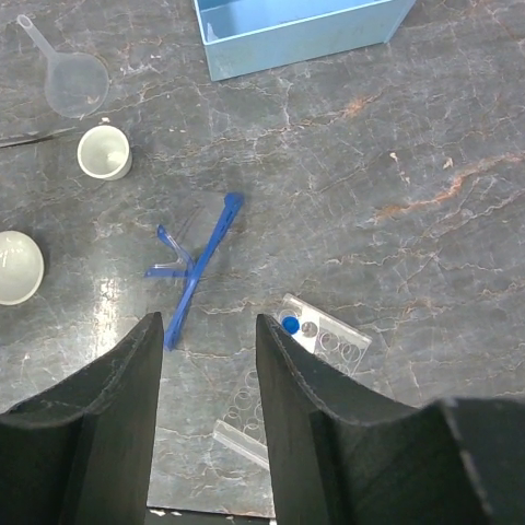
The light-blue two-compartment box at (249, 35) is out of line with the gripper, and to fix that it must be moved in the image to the left.
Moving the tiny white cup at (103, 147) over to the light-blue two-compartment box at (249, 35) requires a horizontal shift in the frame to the right.
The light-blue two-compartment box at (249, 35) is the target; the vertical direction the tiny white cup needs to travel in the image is up.
